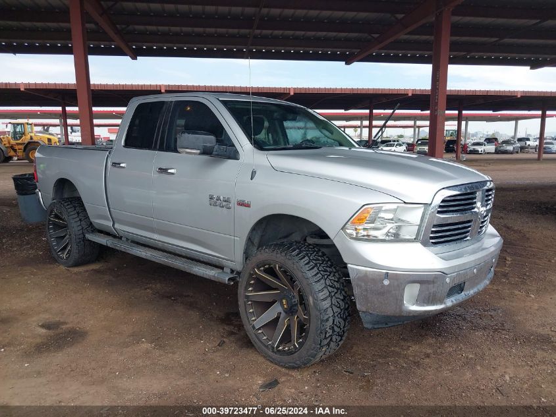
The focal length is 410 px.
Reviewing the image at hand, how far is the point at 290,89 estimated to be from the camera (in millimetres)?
21814

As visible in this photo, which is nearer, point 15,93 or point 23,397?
point 23,397

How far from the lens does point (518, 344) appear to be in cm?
324

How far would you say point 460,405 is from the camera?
98.5 inches

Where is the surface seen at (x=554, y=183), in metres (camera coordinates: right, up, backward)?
(9.31, 0.84, -13.70)

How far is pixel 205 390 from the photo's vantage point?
2.64 meters

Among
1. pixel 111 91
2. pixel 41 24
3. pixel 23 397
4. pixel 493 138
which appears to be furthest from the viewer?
pixel 493 138

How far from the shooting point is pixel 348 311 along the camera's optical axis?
272 cm

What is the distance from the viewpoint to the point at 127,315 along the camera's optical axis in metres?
3.80

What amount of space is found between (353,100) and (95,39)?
17549 mm

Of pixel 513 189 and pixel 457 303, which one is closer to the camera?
pixel 457 303

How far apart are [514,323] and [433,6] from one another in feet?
29.3

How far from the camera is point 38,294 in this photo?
4.32m

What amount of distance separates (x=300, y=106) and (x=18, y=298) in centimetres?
358

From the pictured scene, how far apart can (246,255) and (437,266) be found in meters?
1.43

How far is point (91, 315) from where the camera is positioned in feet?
12.5

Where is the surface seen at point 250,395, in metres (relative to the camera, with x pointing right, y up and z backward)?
(-0.18, -1.19, -2.59)

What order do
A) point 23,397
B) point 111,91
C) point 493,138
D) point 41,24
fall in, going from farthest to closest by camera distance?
point 493,138 > point 111,91 > point 41,24 > point 23,397

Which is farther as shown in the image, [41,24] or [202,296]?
[41,24]

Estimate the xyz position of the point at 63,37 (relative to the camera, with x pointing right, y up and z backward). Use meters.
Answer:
(-6.57, 5.23, -12.46)

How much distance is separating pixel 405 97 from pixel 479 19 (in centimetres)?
1245

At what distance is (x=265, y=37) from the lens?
13500 millimetres

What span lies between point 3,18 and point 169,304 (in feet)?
36.4
